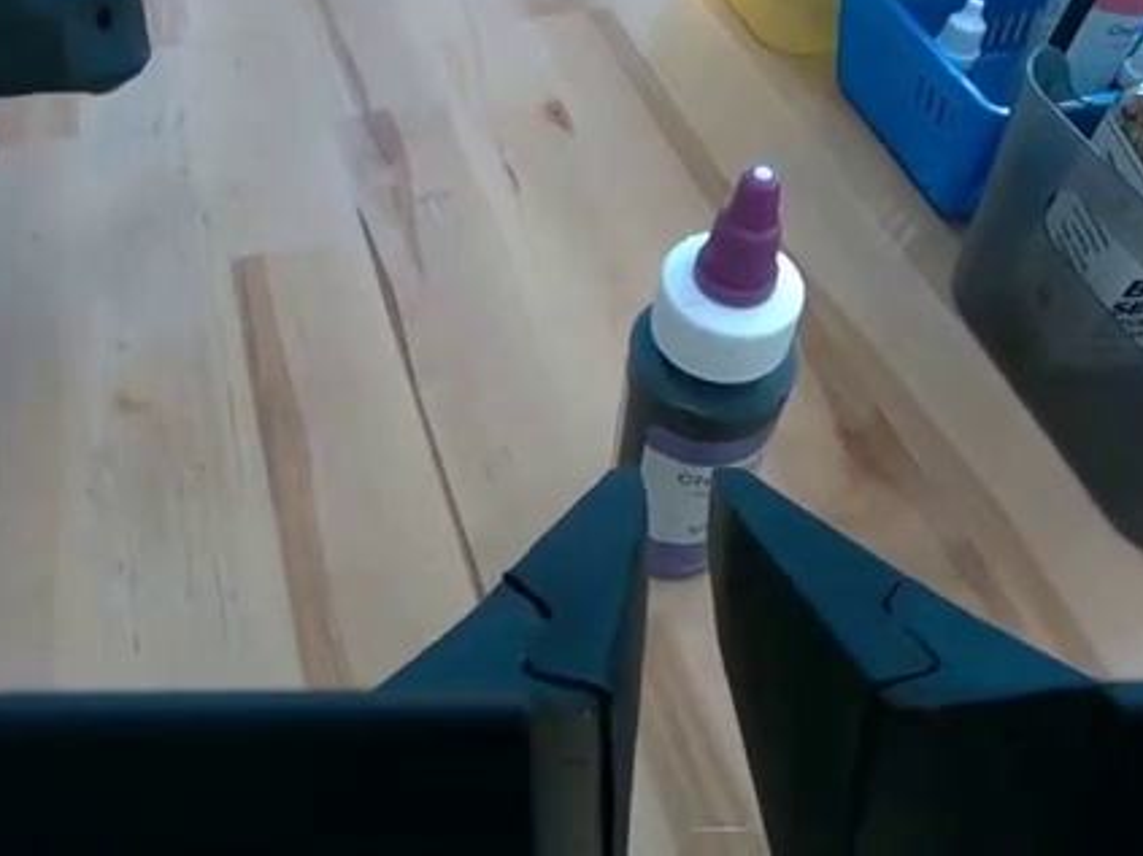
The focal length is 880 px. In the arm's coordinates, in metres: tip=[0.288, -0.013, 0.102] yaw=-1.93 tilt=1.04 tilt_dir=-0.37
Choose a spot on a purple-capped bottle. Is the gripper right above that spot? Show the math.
Purple-capped bottle: at (712, 371)
Going straight down, the gripper lands at: (646, 768)
Error right in the picture ≈ 0.008 m
Error up in the picture ≈ 0.047 m
Picture right, in the arm's axes = (cos(yaw), sin(yaw)) = (cos(-1.93), sin(-1.93)) = (-0.352, -0.936)
Picture up, in the arm's axes = (-sin(yaw), cos(yaw)) = (0.936, -0.352)
Move = error right × picture right + error up × picture up = 0.008 × (-0.352, -0.936) + 0.047 × (0.936, -0.352) = (0.041, -0.024) m
Target = tip + move = (0.288, -0.013) + (0.041, -0.024) = (0.329, -0.037) m
Length of the move = √(0.041² + (-0.024)²) = 0.048 m
Lined up (within 0.02 m)? 0.048 ≥ 0.02, so no
